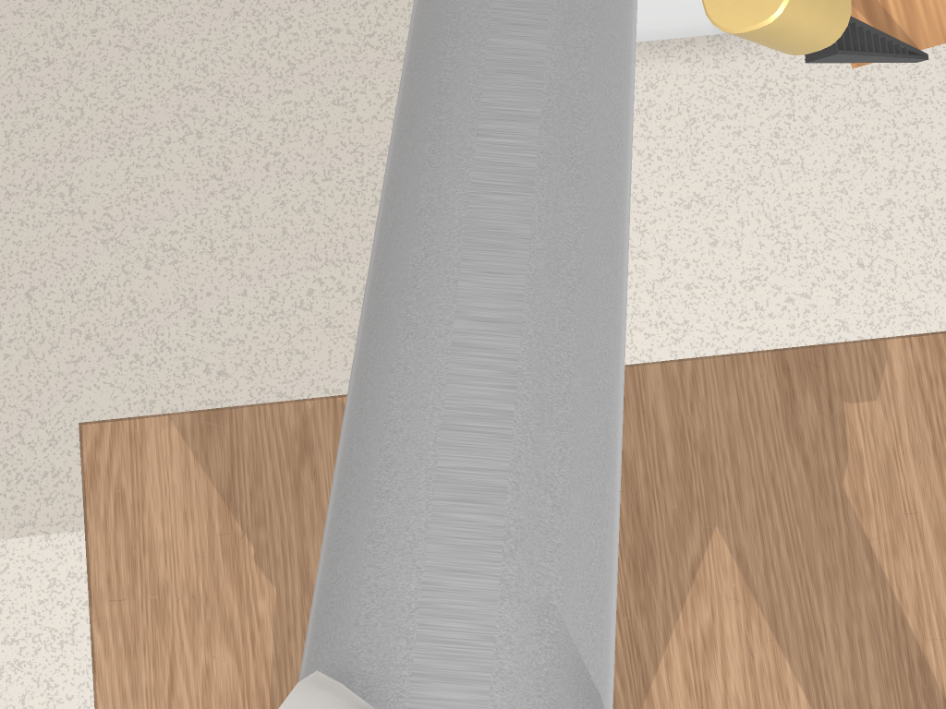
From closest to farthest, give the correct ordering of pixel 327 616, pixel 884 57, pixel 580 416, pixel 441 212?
pixel 327 616
pixel 580 416
pixel 441 212
pixel 884 57

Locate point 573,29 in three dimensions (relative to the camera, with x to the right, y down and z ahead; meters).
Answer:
(0.024, -0.077, 0.426)

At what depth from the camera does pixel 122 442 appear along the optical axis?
999 mm

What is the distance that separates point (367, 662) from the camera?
12.21 inches

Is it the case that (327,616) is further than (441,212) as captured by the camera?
No

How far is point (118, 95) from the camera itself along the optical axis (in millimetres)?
2045

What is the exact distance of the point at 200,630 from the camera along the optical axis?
972 millimetres

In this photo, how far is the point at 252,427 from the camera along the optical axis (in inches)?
39.44

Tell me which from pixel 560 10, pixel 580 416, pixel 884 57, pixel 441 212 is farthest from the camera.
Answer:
pixel 884 57

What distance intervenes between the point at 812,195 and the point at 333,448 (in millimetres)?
1143

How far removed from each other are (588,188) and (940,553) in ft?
2.141

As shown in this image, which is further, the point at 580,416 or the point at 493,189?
the point at 493,189

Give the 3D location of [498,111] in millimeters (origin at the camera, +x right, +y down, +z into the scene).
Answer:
(6, -54, 401)

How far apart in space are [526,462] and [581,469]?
13mm

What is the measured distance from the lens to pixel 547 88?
16.05 inches

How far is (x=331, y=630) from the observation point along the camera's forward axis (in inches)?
12.70

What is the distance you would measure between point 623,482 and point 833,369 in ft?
0.448

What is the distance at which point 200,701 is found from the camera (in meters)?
0.962

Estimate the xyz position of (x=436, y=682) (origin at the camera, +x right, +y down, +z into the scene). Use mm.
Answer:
(-6, 55, 303)

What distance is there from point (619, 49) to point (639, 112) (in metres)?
1.627

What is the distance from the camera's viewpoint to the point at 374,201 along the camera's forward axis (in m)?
2.014

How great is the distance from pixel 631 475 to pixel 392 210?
0.616 meters

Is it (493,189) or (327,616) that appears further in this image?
(493,189)
